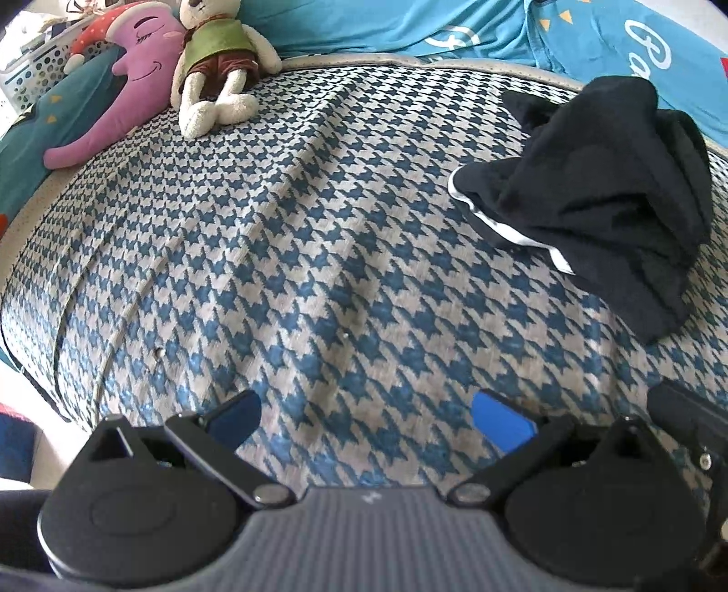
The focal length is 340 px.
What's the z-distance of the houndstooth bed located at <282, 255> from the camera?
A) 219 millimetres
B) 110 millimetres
A

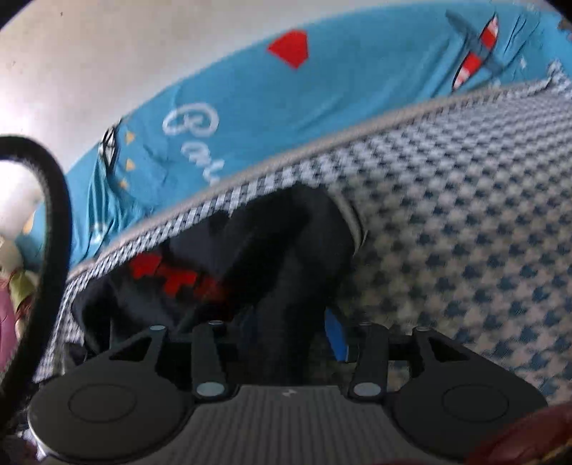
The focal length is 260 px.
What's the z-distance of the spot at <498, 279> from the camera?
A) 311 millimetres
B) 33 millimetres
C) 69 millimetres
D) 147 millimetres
D

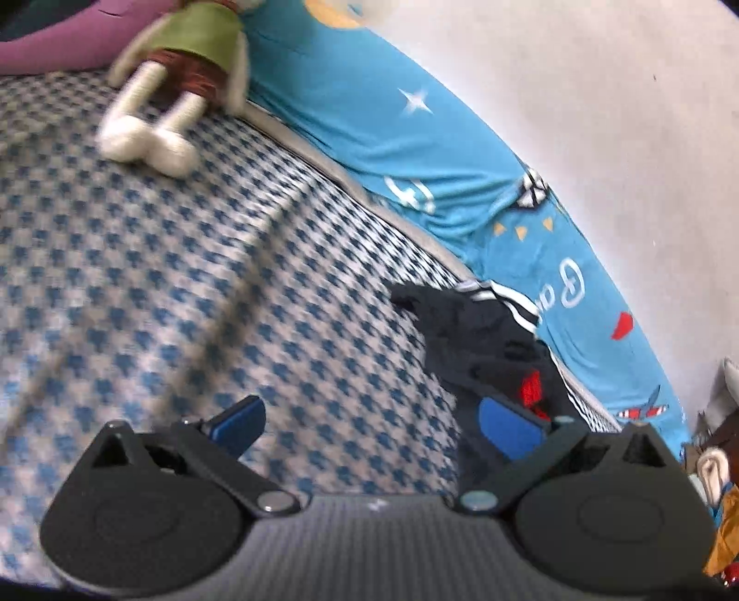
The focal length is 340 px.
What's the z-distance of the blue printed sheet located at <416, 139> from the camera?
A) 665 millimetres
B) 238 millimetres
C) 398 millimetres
C

